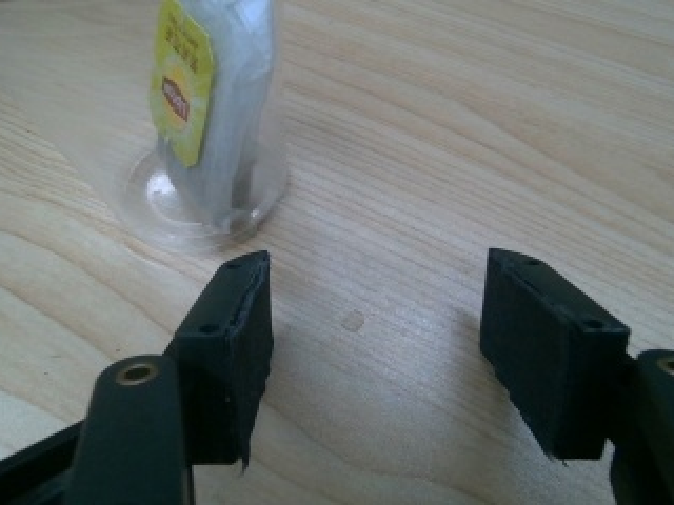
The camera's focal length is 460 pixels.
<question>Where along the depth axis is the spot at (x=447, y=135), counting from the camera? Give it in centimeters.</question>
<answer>Along the camera's viewing axis, the spot at (x=447, y=135) is 14.3 cm out.</answer>
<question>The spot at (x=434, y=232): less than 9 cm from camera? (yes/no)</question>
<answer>no</answer>
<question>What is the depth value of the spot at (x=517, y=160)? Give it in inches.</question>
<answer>The spot at (x=517, y=160) appears at a camera distance of 5.4 in.</answer>
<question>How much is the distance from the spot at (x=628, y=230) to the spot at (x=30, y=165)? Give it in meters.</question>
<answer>The distance separating the spot at (x=628, y=230) and the spot at (x=30, y=165) is roughly 0.175 m.</answer>
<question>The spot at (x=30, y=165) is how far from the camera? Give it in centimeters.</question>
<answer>From the lens, the spot at (x=30, y=165) is about 13.9 cm away.</answer>
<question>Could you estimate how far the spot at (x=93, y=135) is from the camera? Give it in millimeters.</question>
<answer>The range from the camera to the spot at (x=93, y=135) is 145 mm.</answer>
